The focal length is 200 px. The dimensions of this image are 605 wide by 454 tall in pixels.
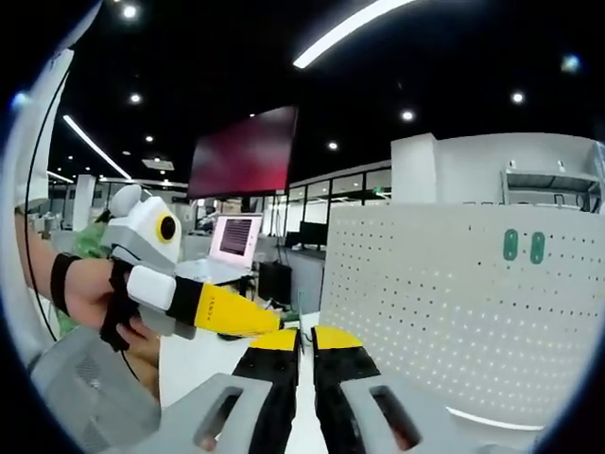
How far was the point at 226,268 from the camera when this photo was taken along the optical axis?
0.803 meters

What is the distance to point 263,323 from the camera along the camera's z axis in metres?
0.102

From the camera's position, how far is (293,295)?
258.2 cm

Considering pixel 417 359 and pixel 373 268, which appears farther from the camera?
pixel 373 268

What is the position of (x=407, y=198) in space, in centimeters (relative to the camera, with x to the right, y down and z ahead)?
(139.7, -49.0, 244.8)

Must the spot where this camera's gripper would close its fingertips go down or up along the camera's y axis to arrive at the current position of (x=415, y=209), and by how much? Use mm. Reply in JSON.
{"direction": "up", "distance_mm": 100}

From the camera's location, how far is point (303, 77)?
6.614 feet

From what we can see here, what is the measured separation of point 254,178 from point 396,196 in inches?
96.43

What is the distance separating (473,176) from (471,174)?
0.121 ft

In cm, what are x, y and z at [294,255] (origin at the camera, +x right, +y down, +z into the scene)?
(-14.6, 28.9, 263.1)

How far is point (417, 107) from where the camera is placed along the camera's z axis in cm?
216.9

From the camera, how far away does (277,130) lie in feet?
2.136

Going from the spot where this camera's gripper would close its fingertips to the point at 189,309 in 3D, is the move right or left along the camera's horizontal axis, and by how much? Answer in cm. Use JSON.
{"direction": "left", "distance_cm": 7.5}

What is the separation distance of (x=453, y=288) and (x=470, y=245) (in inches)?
2.96

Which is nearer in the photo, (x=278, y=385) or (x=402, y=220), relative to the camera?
(x=278, y=385)

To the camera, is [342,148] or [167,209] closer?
[167,209]

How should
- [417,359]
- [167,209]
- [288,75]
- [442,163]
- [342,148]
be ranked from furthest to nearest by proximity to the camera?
[342,148]
[442,163]
[288,75]
[417,359]
[167,209]

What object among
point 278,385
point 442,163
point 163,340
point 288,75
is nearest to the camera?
point 278,385

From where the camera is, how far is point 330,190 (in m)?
4.752

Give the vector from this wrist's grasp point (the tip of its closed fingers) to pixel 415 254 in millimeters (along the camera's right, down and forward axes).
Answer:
(184, -18, 189)

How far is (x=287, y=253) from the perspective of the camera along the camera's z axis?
2.752 m

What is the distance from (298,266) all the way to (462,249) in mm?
2353

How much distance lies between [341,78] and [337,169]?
2591mm

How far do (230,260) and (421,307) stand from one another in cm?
75.2

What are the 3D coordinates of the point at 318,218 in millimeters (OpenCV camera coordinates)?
(318, -404, 5038)

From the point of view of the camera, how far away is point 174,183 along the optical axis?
5.027m

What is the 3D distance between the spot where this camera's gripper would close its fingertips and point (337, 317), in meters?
0.380
